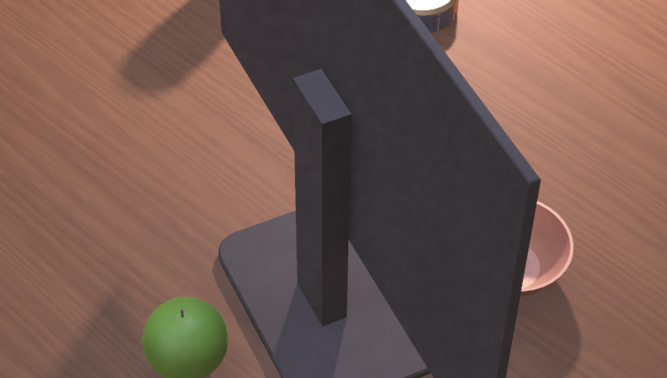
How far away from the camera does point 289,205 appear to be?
1.41 metres

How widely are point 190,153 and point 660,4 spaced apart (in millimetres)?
562

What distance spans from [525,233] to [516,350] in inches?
17.11

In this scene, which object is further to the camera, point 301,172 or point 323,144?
point 301,172

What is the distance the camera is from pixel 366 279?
52.58 inches

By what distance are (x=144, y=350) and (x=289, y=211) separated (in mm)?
230

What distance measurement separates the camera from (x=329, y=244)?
3.983 feet

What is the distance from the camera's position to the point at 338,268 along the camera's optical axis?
1246 millimetres

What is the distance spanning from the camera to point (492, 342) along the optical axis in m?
0.99

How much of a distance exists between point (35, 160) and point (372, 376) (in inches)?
16.86

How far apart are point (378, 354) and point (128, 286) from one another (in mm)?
248

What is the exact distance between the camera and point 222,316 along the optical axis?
51.96 inches

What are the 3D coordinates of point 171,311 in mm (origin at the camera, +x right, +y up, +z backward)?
(-141, -106, -1239)

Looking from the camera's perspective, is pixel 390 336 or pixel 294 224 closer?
pixel 390 336

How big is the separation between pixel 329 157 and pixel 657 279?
39.8 cm

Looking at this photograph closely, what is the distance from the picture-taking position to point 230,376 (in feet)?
4.19

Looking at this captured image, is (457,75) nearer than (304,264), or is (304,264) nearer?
(457,75)

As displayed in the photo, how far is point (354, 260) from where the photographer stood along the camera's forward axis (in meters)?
1.35

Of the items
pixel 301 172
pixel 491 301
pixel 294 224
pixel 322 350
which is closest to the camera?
pixel 491 301

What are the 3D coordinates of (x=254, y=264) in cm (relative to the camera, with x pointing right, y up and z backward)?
(-7.5, -7.1, -134.7)

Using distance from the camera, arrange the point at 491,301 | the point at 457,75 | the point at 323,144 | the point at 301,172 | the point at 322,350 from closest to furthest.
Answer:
1. the point at 457,75
2. the point at 491,301
3. the point at 323,144
4. the point at 301,172
5. the point at 322,350

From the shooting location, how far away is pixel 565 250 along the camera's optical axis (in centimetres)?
133.5

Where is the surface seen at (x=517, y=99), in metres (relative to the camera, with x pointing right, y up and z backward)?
(0.194, 0.094, -1.504)
